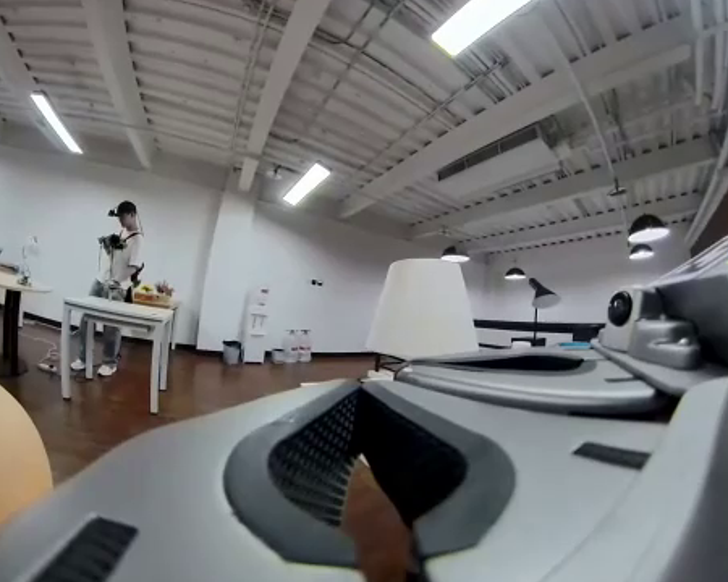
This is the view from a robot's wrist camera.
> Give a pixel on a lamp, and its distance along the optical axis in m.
x=424, y=309, 0.39m
